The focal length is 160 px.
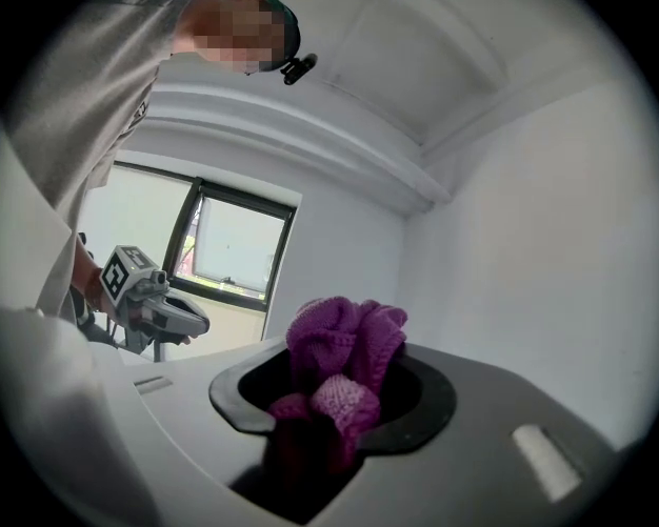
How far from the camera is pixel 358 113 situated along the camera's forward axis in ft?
4.00

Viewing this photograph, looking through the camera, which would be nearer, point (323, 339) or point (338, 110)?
point (323, 339)

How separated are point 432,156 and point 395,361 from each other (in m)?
1.90

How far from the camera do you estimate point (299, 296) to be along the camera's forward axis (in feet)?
3.56

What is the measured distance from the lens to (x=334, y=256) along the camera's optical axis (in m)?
1.18

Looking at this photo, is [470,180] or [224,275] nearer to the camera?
[470,180]

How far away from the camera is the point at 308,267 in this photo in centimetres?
111.5

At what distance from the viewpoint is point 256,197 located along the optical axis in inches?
47.92

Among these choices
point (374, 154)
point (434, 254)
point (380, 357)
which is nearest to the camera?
point (380, 357)

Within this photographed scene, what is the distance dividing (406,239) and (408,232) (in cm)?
6.3

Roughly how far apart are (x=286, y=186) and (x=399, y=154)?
788 millimetres

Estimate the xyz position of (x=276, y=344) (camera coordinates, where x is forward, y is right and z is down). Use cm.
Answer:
(7.9, -2.9, 4.4)

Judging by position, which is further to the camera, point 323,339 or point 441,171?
point 441,171

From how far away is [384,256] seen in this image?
1.34 m

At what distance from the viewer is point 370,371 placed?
64mm

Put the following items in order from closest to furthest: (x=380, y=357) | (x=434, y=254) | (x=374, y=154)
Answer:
(x=380, y=357) → (x=374, y=154) → (x=434, y=254)

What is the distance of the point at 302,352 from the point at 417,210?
1520 millimetres

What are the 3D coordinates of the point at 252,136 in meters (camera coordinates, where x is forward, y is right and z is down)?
(0.796, -0.504, -0.819)

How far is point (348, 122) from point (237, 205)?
1.29 metres

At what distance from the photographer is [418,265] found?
47.20 inches

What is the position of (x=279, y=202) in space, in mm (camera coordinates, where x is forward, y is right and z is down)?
(1268, -428, -519)

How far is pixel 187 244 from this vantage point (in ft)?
3.72

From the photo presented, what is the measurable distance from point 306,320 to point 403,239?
1550 millimetres
